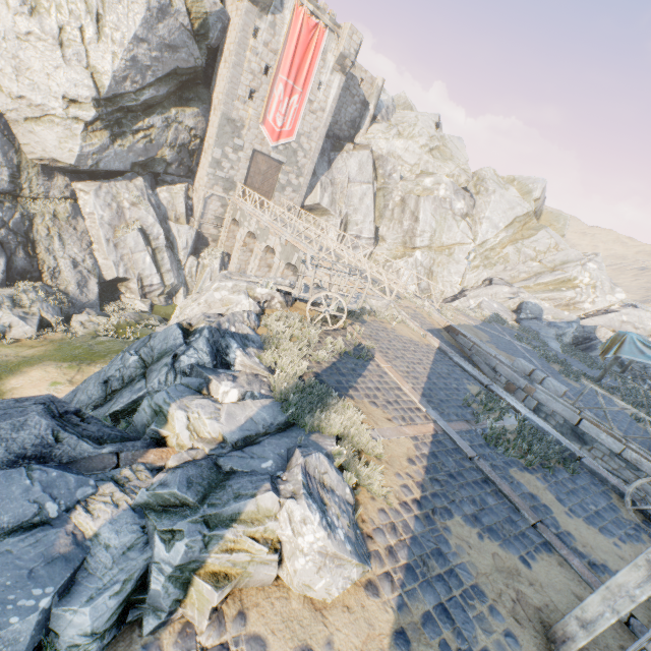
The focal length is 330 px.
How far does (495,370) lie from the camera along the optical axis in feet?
47.4

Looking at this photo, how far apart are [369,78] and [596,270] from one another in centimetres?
2706

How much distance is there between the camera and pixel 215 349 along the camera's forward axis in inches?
250

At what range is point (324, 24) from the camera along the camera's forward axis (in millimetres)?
23922

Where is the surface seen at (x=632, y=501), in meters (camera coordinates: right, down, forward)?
(7.13, 4.10, 7.57)

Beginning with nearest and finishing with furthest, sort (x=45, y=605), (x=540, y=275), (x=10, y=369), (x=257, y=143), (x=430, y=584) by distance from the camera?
(x=45, y=605), (x=430, y=584), (x=10, y=369), (x=257, y=143), (x=540, y=275)

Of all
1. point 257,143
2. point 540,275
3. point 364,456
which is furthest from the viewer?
point 540,275

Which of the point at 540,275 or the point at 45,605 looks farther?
the point at 540,275

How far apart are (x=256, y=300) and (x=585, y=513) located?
29.0 ft

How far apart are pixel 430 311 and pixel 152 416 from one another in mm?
14876

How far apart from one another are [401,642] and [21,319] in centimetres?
2047

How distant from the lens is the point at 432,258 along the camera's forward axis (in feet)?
106

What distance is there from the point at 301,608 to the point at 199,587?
3.56 ft

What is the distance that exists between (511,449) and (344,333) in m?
5.25

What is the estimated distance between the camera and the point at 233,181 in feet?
85.4

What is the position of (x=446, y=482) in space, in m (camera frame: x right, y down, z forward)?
(2.16, 2.81, 5.82)

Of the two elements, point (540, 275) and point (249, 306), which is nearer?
point (249, 306)

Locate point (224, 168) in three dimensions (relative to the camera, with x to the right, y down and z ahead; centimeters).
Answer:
(-780, -1212, 2509)

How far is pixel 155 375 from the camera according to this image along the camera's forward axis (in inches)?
228

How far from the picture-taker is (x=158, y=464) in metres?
4.04

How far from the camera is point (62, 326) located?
1734 centimetres

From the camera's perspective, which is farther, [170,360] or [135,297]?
[135,297]

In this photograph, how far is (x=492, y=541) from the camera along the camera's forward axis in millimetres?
5027
